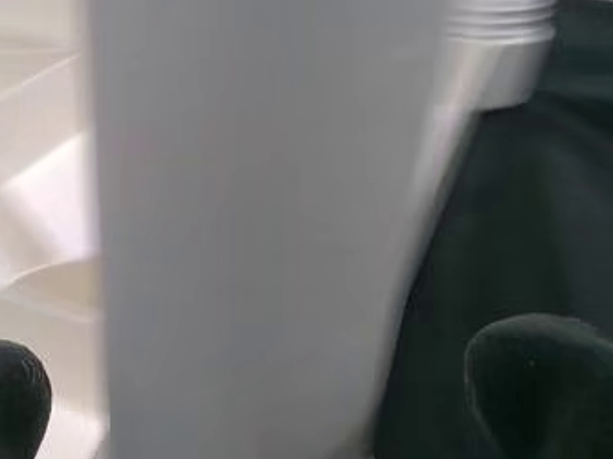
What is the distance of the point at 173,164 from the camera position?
6.8cm

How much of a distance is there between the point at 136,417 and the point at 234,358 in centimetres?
1.8

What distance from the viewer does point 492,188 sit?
1.040ft

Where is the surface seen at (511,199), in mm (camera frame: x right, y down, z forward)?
(80, -11, 312)

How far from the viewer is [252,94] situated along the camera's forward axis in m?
0.07

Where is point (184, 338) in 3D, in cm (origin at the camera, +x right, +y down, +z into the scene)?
(-1.3, 1.1, 7.6)

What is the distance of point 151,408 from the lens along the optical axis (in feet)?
0.27

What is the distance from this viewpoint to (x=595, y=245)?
29.1 centimetres

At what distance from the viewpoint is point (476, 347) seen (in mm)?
97

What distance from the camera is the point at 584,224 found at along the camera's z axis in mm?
303

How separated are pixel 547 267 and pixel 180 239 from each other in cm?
22.4

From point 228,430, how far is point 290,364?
0.01 m

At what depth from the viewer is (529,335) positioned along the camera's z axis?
0.09m

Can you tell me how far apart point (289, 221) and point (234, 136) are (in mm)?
10

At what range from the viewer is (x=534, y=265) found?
0.27 m

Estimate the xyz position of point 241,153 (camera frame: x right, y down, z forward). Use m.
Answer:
(-0.006, -0.007, 0.067)
